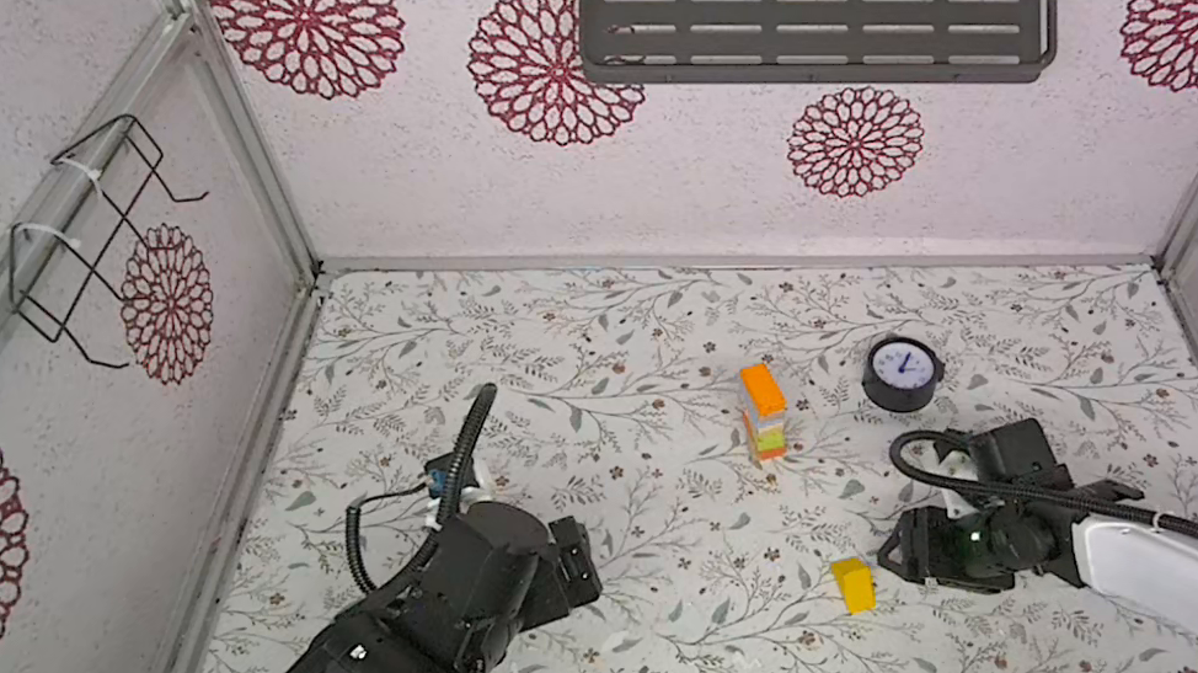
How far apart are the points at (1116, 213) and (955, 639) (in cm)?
65.4
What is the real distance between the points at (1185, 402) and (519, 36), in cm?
89.0
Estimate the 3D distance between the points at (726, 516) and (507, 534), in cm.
44.8
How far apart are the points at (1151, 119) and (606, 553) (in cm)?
83.4
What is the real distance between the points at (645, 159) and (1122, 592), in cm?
76.5
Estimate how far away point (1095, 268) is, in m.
1.244
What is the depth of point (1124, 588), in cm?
62.5
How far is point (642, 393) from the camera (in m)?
1.110
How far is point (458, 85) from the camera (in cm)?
107.0
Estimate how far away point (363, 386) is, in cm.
111.5
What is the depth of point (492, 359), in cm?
113.6
